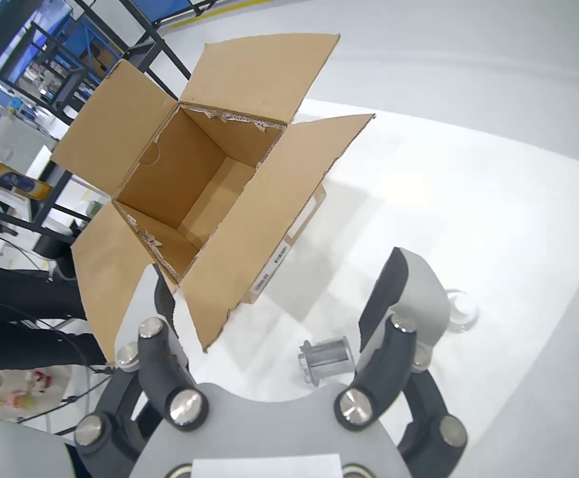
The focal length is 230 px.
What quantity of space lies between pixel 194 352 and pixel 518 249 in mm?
509

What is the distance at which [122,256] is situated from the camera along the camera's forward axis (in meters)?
0.32

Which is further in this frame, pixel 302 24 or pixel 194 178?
pixel 302 24

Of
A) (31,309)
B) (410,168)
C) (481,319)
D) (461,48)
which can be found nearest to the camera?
(481,319)

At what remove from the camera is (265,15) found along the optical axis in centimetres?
212.1

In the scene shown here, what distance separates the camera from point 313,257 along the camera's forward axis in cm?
37.9

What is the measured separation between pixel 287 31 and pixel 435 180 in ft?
7.34

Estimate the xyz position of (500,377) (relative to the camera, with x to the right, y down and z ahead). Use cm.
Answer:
(22.8, 15.0, 23.2)

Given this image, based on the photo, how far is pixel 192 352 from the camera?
0.40 m

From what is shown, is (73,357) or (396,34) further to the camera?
(396,34)

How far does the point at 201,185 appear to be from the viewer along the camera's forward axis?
1.838 feet

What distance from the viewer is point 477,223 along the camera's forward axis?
0.969 ft

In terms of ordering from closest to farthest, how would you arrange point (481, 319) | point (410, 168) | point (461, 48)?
1. point (481, 319)
2. point (410, 168)
3. point (461, 48)

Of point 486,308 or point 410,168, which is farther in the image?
point 410,168

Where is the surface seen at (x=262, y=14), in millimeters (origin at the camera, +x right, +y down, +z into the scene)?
(-273, -2257, 2166)

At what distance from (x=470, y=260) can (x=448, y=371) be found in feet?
0.45

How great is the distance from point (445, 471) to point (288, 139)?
0.27 meters

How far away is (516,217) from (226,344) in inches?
18.11

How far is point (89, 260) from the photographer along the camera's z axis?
0.35 metres

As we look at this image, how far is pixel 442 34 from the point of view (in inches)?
46.12

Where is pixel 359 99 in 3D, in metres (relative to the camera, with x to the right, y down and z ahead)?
(0.388, -0.763, 1.250)

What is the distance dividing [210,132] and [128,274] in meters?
0.34

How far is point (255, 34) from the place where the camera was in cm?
205.5
